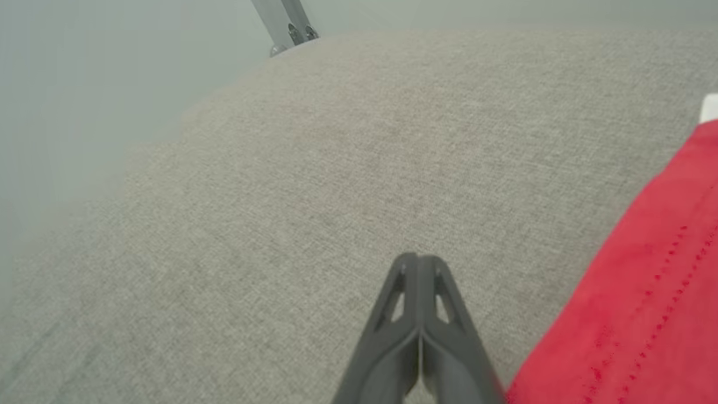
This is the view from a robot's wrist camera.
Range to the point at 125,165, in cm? about 38.7 centimeters
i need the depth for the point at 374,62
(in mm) about 336 millimeters
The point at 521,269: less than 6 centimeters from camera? no
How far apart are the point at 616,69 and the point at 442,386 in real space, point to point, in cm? about 20.4 centimeters
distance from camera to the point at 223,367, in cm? about 15.7 centimeters
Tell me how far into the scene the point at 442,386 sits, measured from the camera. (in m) about 0.069 meters
